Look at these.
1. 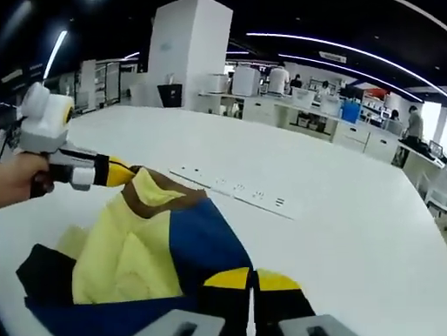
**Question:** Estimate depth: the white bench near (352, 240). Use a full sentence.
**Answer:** The distance from the camera to the white bench near (352, 240) is 23.7 centimeters.

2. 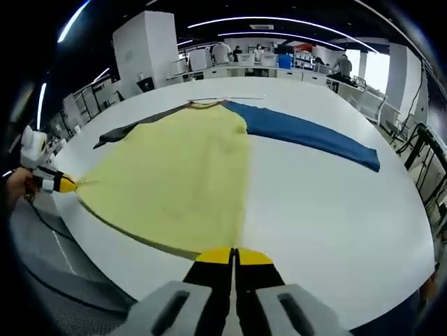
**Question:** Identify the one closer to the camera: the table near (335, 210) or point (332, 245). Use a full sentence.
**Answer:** In the comparison between the table near (335, 210) and point (332, 245), the closer to the camera is point (332, 245).

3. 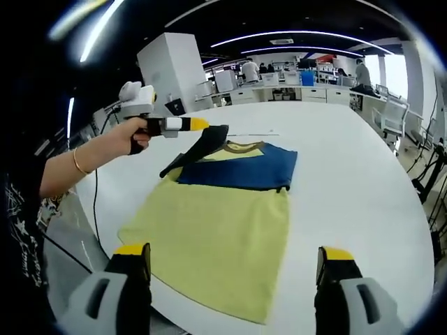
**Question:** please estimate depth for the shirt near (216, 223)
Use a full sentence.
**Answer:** The camera is separated from the shirt near (216, 223) by 25.8 centimeters.

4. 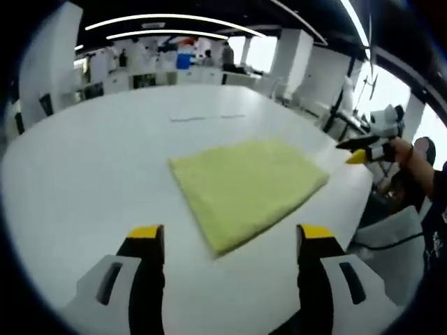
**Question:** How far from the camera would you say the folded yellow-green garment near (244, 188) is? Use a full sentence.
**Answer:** The depth of the folded yellow-green garment near (244, 188) is 29.5 centimeters.

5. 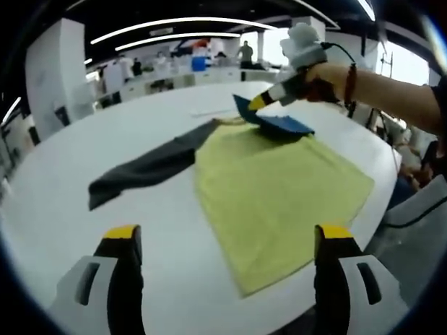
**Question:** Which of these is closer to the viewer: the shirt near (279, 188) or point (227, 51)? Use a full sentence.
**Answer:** From the camera's viewpoint, the closer of the shirt near (279, 188) and point (227, 51) is the shirt near (279, 188).

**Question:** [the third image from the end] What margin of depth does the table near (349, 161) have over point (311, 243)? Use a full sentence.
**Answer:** Along the optical axis, the table near (349, 161) is offset behind point (311, 243) by 11.5 centimeters.

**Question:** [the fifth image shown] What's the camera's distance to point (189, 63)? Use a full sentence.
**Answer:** From the lens, point (189, 63) is about 200.6 centimeters away.

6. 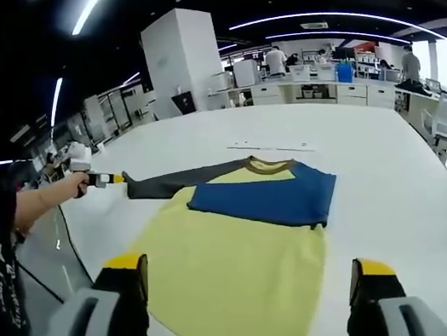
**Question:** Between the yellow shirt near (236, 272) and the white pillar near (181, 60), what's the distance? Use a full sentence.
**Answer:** The real-world distance between the yellow shirt near (236, 272) and the white pillar near (181, 60) is approximately 291.8 centimeters.

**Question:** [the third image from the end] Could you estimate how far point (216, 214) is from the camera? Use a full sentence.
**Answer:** The estimated depth of point (216, 214) from the camera is 23.9 centimeters.

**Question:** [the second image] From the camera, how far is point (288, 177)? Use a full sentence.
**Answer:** Point (288, 177) is at a depth of 19.8 centimeters.

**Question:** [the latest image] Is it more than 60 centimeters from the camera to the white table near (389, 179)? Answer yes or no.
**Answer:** no

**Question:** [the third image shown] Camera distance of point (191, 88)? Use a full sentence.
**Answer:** The camera sees point (191, 88) at a depth of 247.4 centimeters.

